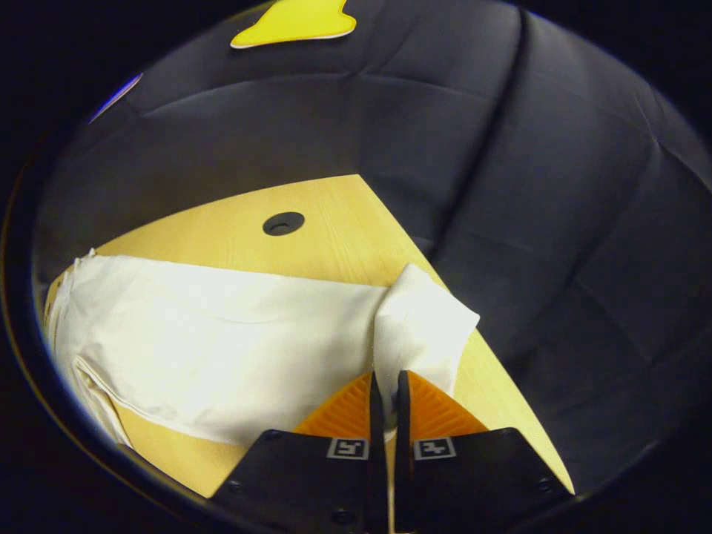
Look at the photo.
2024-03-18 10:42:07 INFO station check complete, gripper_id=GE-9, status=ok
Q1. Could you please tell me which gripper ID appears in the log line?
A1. Gripper ID GE-9

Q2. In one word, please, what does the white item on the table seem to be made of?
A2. Fabric

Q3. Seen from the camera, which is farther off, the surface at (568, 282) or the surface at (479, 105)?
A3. the surface at (568, 282)

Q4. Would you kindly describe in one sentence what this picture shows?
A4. A gripper with orange fingers is over a light wood-look table with a white piece of fabric lying on it, surrounded by dark hanging material.

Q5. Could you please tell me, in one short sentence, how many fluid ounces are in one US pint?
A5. There are 16 US fluid ounces in one US pint.

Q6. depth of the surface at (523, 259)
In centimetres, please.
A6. around 39.2 cm

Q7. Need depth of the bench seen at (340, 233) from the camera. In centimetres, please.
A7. around 29.3 cm

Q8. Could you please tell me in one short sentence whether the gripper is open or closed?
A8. The gripper looks almost closed, with only a narrow gap between its fingers.

